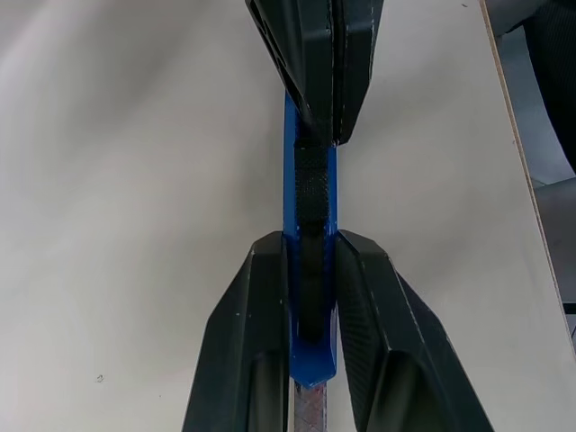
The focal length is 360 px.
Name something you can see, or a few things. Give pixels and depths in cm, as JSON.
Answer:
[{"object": "black slider", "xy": [310, 185], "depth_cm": 9.5}, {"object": "blue cutter", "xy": [310, 364], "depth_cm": 8.9}]

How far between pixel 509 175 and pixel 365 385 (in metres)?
0.09

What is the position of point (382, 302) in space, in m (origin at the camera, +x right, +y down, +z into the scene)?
(0.017, 0.015, 0.065)

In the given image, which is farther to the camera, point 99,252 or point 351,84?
point 99,252

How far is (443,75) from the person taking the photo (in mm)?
123

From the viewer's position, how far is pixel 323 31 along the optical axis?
0.07 metres

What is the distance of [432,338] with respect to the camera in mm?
62

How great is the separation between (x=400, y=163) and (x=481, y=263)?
0.132 ft

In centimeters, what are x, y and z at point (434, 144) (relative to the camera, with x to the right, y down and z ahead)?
(4.9, -2.5, 11.7)

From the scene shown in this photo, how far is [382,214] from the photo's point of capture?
11.4 cm

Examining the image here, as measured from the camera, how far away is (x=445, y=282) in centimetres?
10.9

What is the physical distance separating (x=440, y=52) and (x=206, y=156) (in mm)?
91

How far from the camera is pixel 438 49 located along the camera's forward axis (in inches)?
4.93

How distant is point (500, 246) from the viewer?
110mm

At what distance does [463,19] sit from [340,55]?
0.09 meters

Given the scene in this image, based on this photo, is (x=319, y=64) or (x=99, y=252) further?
(x=99, y=252)

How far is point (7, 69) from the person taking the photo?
13.4 centimetres
